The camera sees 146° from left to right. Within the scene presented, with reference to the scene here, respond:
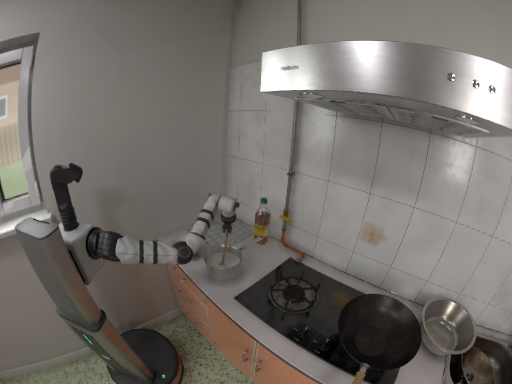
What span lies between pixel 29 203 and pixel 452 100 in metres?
1.50

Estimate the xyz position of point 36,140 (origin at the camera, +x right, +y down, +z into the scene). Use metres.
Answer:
(-0.968, -0.227, 0.476)

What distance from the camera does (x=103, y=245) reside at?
49.0 centimetres

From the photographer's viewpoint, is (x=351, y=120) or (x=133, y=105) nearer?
(x=351, y=120)

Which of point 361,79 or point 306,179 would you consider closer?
point 361,79

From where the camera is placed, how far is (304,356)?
499 millimetres

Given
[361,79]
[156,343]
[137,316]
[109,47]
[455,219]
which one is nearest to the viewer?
[361,79]

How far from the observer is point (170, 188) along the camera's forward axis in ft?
3.62

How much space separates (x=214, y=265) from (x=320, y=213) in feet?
1.86

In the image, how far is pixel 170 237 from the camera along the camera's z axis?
1.13 metres

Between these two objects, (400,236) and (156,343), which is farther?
(156,343)

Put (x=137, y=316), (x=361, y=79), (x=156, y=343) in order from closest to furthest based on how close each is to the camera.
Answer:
(x=361, y=79) → (x=156, y=343) → (x=137, y=316)

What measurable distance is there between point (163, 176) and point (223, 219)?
18.52 inches

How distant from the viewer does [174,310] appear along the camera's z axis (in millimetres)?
1328

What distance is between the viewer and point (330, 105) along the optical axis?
0.55 metres

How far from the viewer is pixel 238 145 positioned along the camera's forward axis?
1242 millimetres

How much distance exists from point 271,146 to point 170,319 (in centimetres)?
153.4

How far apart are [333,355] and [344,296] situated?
0.30 metres

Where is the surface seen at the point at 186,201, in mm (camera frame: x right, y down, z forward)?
(-437, 60, 1210)

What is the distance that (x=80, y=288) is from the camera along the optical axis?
399 millimetres

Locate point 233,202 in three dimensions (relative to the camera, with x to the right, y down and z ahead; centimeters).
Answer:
(-9.0, 4.2, 79.6)

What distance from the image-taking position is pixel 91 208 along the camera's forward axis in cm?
77.0

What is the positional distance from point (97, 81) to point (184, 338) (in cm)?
173.0
